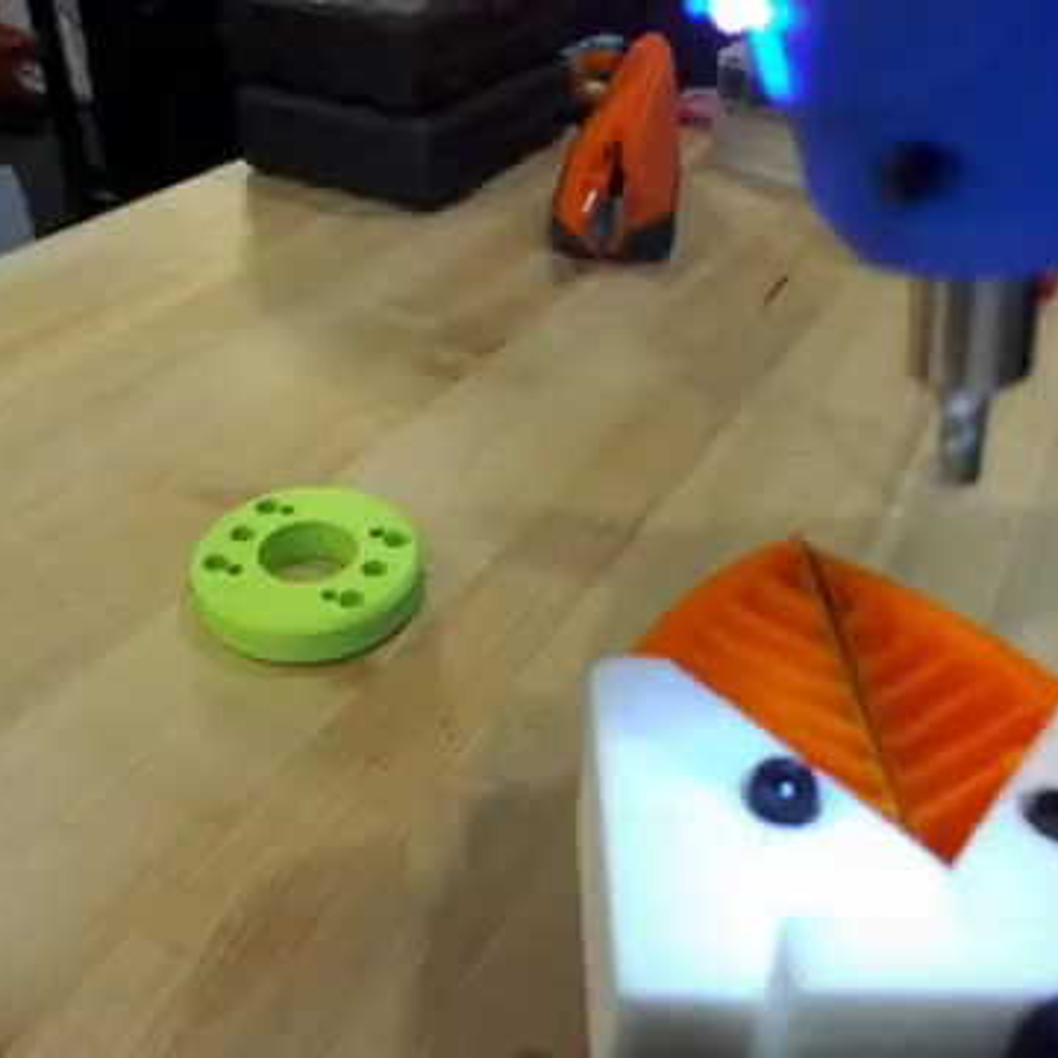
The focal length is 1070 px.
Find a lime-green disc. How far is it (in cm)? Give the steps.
Position in the image: (307, 559)
Edge pixels: (192, 576), (421, 576)
Span in the image = 421 - 192 = 229 px
True span: about 8.6 cm
Depth = focal length * true span / span in the image = 1070 * 8.6 / 229 = 40.2 cm
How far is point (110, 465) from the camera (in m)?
0.49
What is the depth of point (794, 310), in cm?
65.3
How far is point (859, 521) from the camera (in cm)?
48.6
